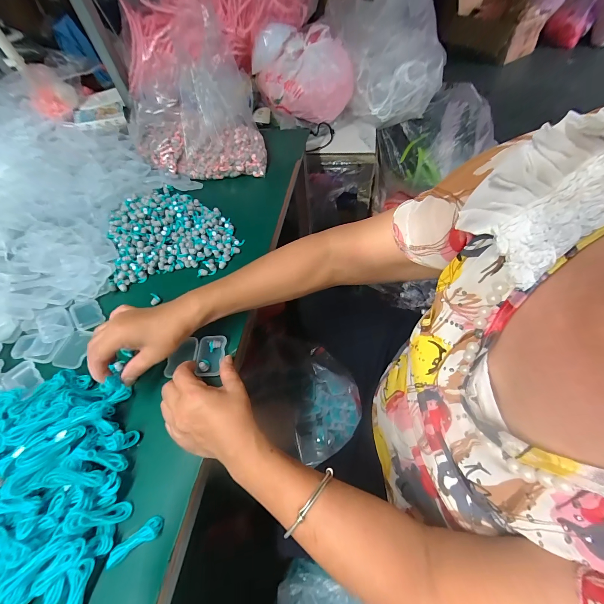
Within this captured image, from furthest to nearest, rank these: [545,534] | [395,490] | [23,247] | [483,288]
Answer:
[23,247]
[395,490]
[483,288]
[545,534]

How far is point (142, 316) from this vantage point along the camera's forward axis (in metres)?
0.30

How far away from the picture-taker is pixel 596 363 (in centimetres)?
15.1

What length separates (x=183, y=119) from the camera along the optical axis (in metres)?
0.57

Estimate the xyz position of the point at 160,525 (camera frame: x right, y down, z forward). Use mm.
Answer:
(-140, 220, 270)

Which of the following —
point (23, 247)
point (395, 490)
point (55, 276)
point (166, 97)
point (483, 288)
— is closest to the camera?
point (483, 288)

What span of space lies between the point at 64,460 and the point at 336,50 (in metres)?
0.96

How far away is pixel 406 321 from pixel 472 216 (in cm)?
28.9

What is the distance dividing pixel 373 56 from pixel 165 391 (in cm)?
97.7

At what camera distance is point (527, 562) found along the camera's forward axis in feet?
0.57

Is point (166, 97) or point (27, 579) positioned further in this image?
point (166, 97)

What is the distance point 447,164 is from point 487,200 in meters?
0.73

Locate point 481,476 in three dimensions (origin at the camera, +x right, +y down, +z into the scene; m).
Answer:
(0.134, 0.130, 0.205)

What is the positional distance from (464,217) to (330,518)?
0.906 ft

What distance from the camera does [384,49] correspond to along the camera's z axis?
74.6 centimetres

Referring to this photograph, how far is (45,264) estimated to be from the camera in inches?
17.89

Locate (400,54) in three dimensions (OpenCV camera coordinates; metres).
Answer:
(0.272, -0.681, 0.756)

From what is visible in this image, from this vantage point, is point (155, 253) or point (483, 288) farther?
point (155, 253)

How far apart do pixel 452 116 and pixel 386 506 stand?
916 millimetres

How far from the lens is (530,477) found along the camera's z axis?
170mm

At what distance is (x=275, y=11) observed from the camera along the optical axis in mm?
678

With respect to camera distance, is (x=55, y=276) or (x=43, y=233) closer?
(x=55, y=276)

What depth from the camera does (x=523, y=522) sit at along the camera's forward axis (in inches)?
7.00
